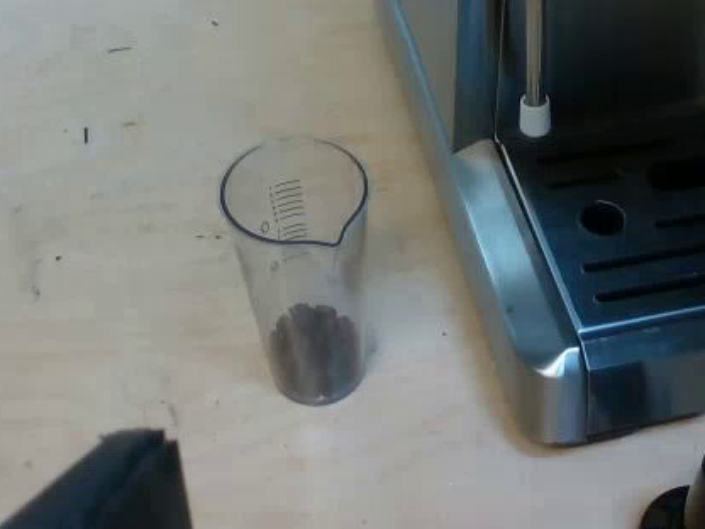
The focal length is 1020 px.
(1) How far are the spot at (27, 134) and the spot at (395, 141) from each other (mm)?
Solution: 190 mm or so.
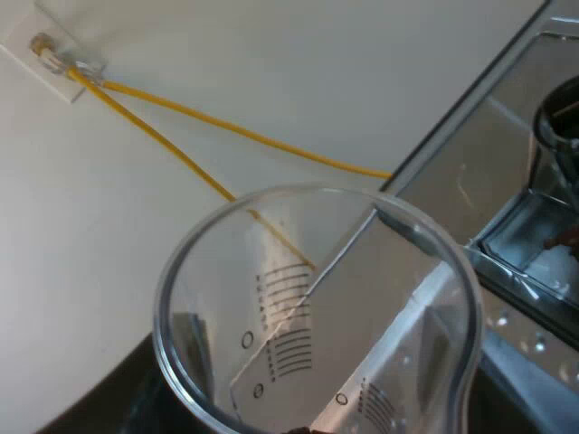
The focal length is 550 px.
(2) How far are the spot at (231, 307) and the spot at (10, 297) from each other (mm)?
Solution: 887 mm or so.
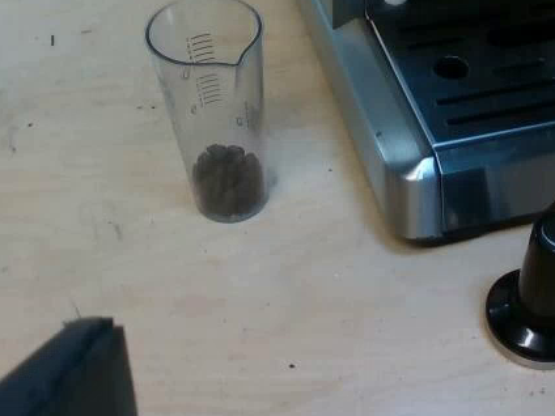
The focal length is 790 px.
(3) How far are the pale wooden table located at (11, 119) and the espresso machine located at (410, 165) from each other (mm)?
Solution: 256 mm or so.
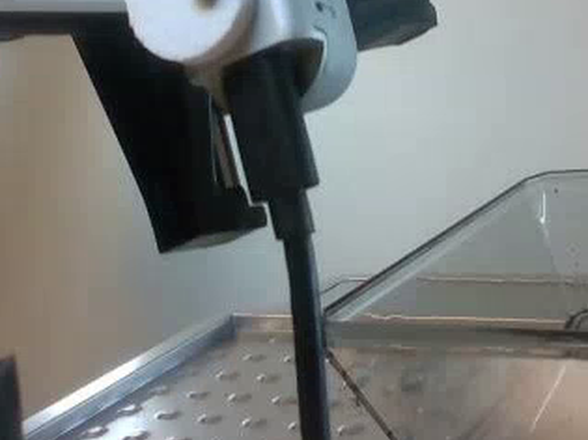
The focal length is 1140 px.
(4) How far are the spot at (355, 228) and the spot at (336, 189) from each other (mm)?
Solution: 47 mm or so.
